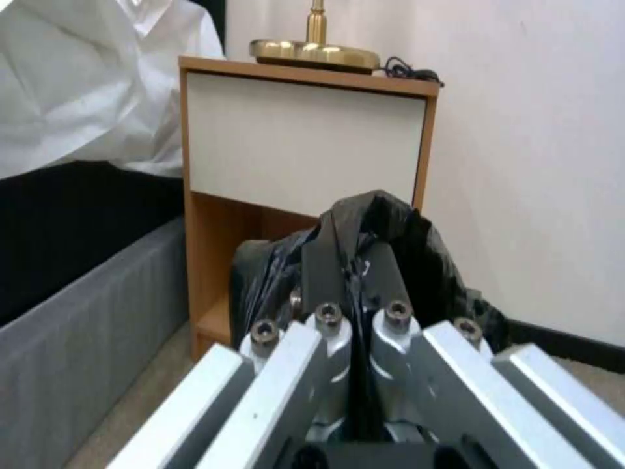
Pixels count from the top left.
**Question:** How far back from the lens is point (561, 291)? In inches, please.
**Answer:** 28.7 inches

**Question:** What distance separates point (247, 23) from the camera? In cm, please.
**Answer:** 78.7 centimetres

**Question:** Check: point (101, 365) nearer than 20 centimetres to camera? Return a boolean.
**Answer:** false

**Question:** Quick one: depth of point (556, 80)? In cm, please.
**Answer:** 63.7 centimetres

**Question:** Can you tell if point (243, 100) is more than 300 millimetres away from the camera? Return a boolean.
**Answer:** true

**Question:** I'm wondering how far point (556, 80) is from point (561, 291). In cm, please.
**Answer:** 35.7 centimetres

